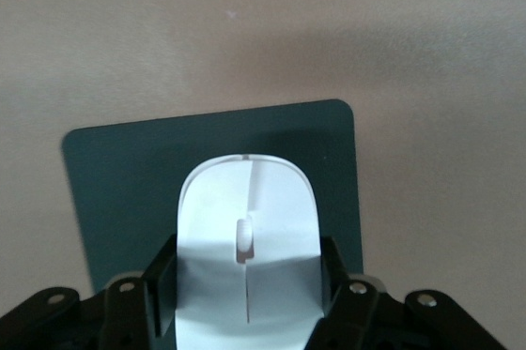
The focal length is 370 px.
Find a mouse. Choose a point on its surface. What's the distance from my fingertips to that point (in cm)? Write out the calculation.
Where the fingertips would meet: pixel (251, 266), depth ≈ 16.4 cm
Mouse: pixel (248, 251), depth ≈ 13.3 cm
Ahead = object depth - fingertip depth = 13.3 - 16.4 = -3.1 cm
Right of the fingertips ≈ 0.1 cm
Down from the fingertips ≈ -1.7 cm
Distance = √(ahead² + right² + down²) = √((-3.1)² + 0.1² + (-1.7)²) = 3.5 cm
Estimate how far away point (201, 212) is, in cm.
13.4
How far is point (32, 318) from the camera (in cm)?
9.8
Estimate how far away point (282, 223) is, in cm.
13.5
